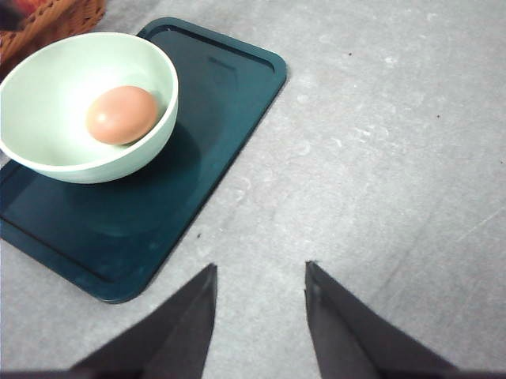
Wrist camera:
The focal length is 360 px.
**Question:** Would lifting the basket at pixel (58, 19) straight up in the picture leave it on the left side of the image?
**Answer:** yes

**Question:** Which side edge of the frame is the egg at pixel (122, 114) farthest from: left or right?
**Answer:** right

